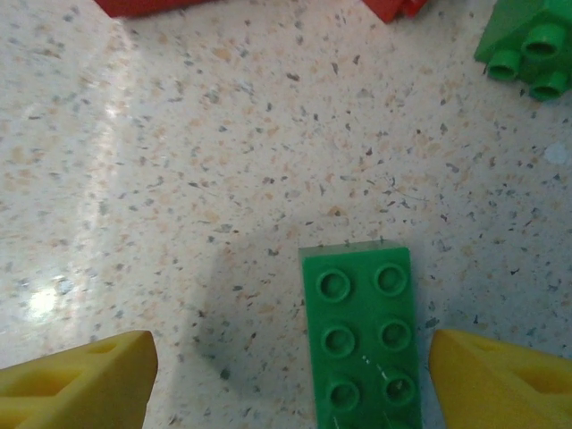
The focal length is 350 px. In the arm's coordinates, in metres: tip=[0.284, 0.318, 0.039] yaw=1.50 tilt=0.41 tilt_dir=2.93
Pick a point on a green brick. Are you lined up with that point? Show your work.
Green brick: at (362, 340)
Spot straight below the gripper: (287, 314)
Gap right in the image ≈ 0.021 m
Gap up in the image ≈ -0.003 m
Image right, in the arm's axes = (cos(yaw), sin(yaw)) = (cos(1.50), sin(1.50)) = (0.071, 0.997)
Image up, in the arm's axes = (-sin(yaw), cos(yaw)) = (-0.997, 0.071)
Move = gap right × image right + gap up × image up = 0.021 × (0.071, 0.997) + (-0.003) × (-0.997, 0.071) = (0.004, 0.021) m
New position = tip + move = (0.284, 0.318) + (0.004, 0.021) = (0.288, 0.339) m
Distance to move = √(0.004² + 0.021²) = 0.021 m
Lined up (within 0.02 m)? 0.021 ≥ 0.02, so no
